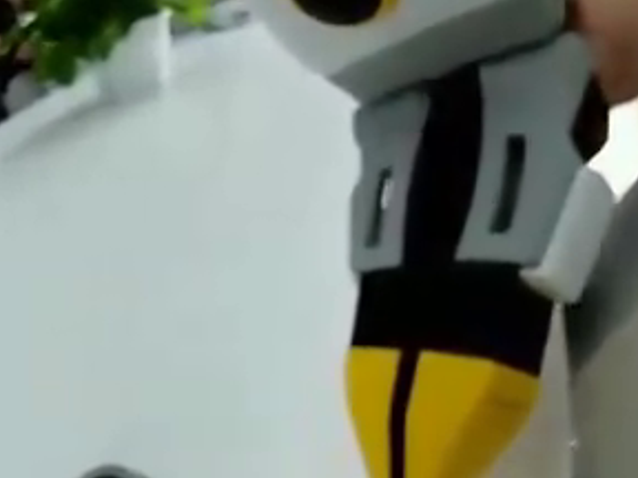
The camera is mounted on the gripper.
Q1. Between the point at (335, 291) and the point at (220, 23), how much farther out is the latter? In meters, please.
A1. 1.046 m

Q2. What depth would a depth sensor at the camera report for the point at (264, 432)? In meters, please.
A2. 0.170 m

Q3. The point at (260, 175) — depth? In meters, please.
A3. 0.360 m

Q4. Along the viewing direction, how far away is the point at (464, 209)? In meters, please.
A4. 0.119 m

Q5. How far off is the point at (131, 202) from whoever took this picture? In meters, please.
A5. 0.370 m

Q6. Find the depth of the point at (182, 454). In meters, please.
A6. 0.167 m

